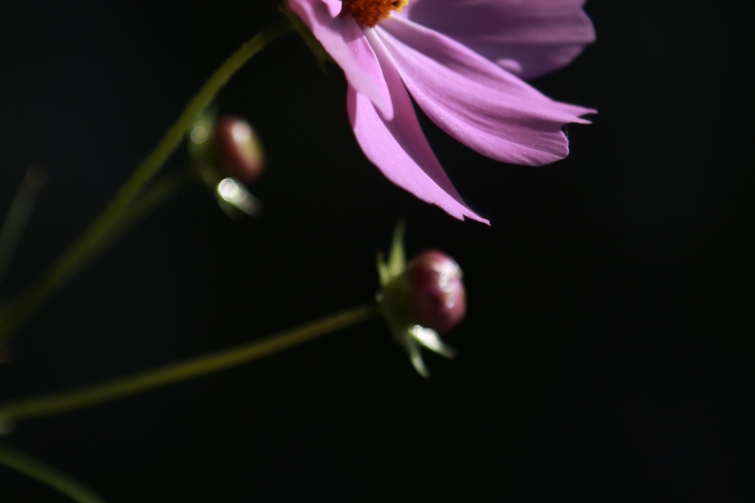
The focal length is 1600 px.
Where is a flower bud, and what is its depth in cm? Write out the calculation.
Position in the image: (421, 299)
Edge pixels: (400, 224), (426, 375)
Span in the image = sqrt((426 - 400)^2 + (375 - 224)^2) = 153 px
True span: about 2.1 cm
Depth = focal length * true span / span in the image = 1600 * 2.1 / 153 = 22.0 cm
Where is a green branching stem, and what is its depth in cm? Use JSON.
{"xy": [168, 372], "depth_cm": 19.3}
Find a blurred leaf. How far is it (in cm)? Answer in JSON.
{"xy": [51, 481], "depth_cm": 20.7}
